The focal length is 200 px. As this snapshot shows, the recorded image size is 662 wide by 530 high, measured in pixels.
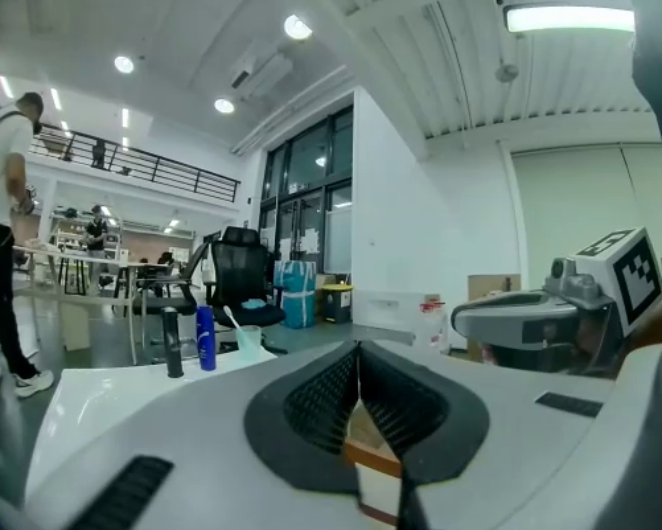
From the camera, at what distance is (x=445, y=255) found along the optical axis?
2.219 metres

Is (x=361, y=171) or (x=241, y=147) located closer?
(x=361, y=171)

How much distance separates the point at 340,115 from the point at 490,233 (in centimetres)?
412.9

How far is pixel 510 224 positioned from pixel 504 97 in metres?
1.442

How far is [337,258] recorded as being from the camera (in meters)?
3.769

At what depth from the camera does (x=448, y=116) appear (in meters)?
1.754

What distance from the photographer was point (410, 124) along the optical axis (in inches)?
71.55

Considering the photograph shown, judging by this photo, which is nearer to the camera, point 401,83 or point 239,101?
point 401,83

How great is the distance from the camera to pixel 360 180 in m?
3.067

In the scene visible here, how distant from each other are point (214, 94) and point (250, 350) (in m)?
6.267

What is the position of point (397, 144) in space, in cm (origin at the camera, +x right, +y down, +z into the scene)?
(99.1, -184.8, 263.0)

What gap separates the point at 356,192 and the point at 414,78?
1.912 meters

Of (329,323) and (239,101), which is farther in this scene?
(239,101)

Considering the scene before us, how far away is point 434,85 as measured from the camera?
1352mm

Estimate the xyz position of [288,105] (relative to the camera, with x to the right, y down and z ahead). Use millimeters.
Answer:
(-1097, -3734, 3861)

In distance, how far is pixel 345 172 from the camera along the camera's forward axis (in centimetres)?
359.1

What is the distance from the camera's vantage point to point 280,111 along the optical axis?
13.301ft

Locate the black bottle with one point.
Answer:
[175, 345]
